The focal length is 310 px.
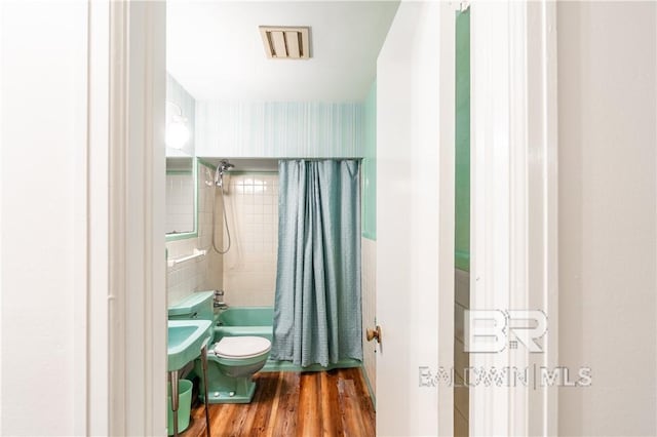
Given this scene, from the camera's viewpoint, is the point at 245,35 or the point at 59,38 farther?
the point at 245,35

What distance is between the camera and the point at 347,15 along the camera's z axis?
60.0 inches

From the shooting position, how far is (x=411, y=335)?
822mm

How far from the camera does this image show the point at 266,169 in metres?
3.48

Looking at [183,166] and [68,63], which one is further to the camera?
[183,166]

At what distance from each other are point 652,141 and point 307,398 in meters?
2.50

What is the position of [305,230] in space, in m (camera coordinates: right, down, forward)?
(-0.22, 0.11, 2.87)

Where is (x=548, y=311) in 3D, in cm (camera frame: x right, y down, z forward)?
(35, 15, 49)

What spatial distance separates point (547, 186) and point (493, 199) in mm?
80

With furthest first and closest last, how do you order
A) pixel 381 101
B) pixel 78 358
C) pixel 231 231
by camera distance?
1. pixel 231 231
2. pixel 381 101
3. pixel 78 358

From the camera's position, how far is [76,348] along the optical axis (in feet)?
1.62

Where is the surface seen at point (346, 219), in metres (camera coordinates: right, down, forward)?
(0.17, 0.00, 2.88)

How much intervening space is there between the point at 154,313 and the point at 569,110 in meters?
0.81

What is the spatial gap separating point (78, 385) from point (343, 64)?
205cm

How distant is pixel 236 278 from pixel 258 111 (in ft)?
6.04

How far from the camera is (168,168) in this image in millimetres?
2193

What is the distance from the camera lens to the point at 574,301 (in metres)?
0.51

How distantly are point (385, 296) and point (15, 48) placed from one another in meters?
1.10

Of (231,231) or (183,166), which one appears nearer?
(183,166)

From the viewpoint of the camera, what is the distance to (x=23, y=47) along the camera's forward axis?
1.69ft

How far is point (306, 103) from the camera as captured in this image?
2701 millimetres

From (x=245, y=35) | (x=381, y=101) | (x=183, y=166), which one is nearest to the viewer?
(x=381, y=101)

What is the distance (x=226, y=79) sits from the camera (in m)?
2.24
